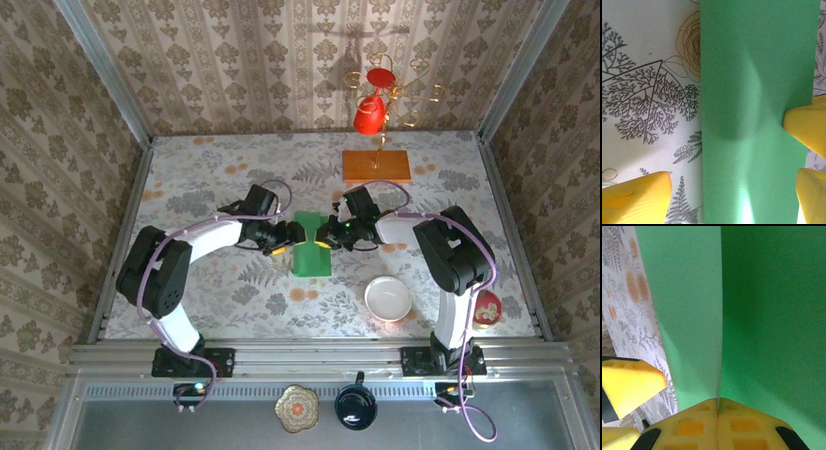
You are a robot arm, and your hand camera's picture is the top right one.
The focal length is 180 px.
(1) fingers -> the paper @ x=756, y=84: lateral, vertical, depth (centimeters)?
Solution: 1.4 centimetres right, 3.9 centimetres up and 3.7 centimetres forward to reach the paper @ x=756, y=84.
